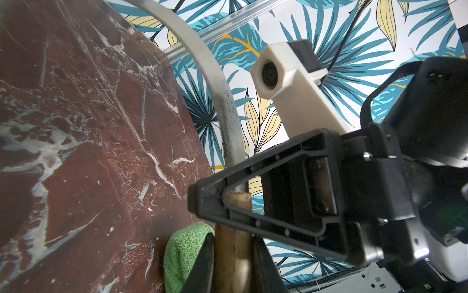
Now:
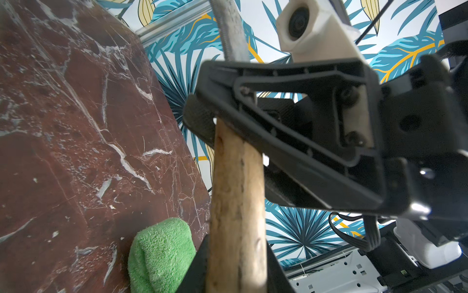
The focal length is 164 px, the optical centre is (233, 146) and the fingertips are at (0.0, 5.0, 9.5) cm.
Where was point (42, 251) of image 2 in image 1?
[103, 243]
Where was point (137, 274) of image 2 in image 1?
[172, 271]
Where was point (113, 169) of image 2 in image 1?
[150, 175]
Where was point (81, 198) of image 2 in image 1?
[128, 199]
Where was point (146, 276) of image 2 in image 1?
[180, 274]
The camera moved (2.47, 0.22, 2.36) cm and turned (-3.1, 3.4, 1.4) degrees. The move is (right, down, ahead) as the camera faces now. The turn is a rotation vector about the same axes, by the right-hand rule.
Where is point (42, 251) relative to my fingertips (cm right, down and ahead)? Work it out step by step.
Same point in image 1: (103, 243)
Lens distortion: small
With the camera's turn undone = (103, 243) rotated by (3.1, -3.4, -1.4) degrees = (93, 239)
Parallax in x = 93 - 42 = 51 px
Pixels from centre = 93 - 233 = -140 px
Depth = (focal length * move right - pixels from centre * move ahead) / parallax = (164 * 2.47 - (-140) * 2.36) / 51 = (405.08 - (-330.4)) / 51 = 735.48 / 51 = 14.4 cm
Right of the camera ~ -16.9 cm
Down from the camera ~ 8.7 cm
From the fingertips = (right, down, depth) - fingertips = (-16.9, 8.7, 14.4) - (0.0, 5.0, 9.5) = (-16.9, 3.7, 4.9) cm
Between the fingers? no
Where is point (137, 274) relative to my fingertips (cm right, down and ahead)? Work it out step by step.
Same point in image 1: (172, 271)
Lens distortion: small
With the camera's turn undone = (172, 271) rotated by (3.1, -3.4, -1.4) degrees = (166, 262)
Parallax in x = 166 - 137 = 29 px
Pixels from centre = 166 - 233 = -67 px
Depth = (focal length * move right - pixels from centre * move ahead) / parallax = (164 * 2.47 - (-67) * 2.36) / 29 = (405.08 - (-158.12)) / 29 = 563.2 / 29 = 19.4 cm
Right of the camera ~ -11.4 cm
Down from the camera ~ 14.2 cm
From the fingertips = (right, down, depth) - fingertips = (-11.4, 14.2, 19.4) - (0.0, 5.0, 9.5) = (-11.4, 9.2, 9.9) cm
Between the fingers? no
